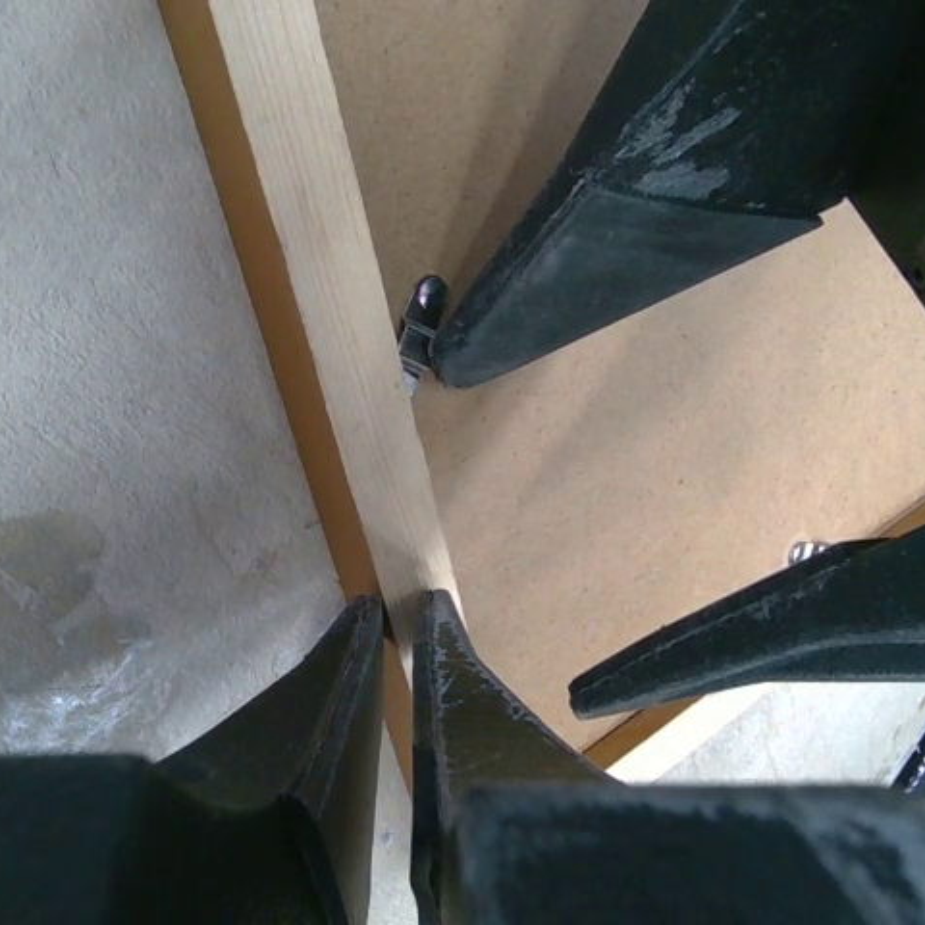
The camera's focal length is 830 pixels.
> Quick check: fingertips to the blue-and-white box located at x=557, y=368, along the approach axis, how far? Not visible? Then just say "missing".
missing
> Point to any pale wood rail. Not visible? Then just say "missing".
x=301, y=232
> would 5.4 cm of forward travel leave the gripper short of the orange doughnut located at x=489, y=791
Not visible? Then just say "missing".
missing
